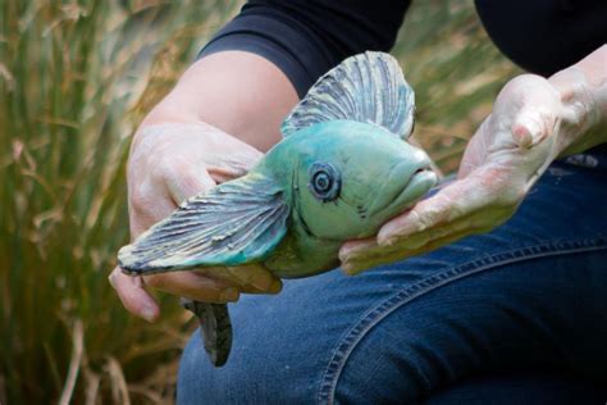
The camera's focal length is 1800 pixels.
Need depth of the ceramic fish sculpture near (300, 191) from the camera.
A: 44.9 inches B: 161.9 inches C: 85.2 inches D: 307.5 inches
A: 44.9 inches
